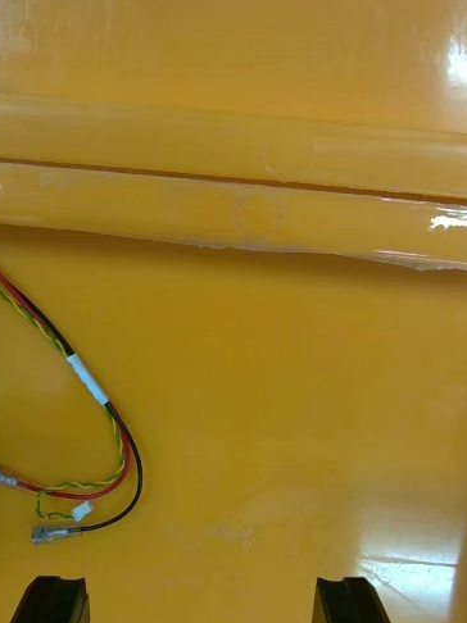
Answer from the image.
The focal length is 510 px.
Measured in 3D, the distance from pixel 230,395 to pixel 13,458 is 10.0 centimeters.
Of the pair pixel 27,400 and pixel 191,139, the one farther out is pixel 27,400.
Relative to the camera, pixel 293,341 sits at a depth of 20.4 centimeters.
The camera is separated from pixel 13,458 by 21.2 centimeters.
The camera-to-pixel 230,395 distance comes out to 20.9 centimeters.
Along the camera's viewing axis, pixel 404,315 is 20.3 centimeters out.
